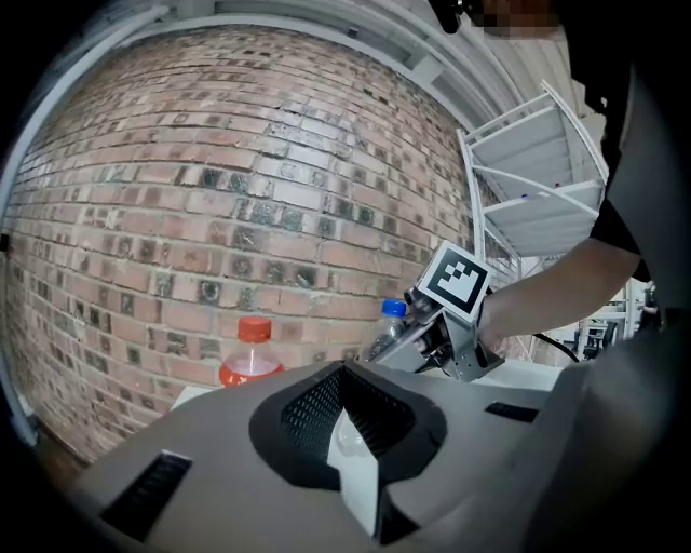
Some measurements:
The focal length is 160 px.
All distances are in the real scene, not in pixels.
Question: How far would I have to move to get from the point at <280, 312> to the point at <445, 237> in a straight line?
Answer: 62.0 cm

Question: What is the depth value of the point at <280, 312>?
Answer: 32.9 cm

Question: the depth at the point at <208, 252>?
Answer: 27.3 cm

Question: What's the as-the-crow-flies distance from the point at <275, 310> to the point at <462, 157>?
Answer: 122.1 cm

Question: Is the gap between the camera and the point at <445, 237> smaller than 100 cm? (yes/no)
Answer: Yes

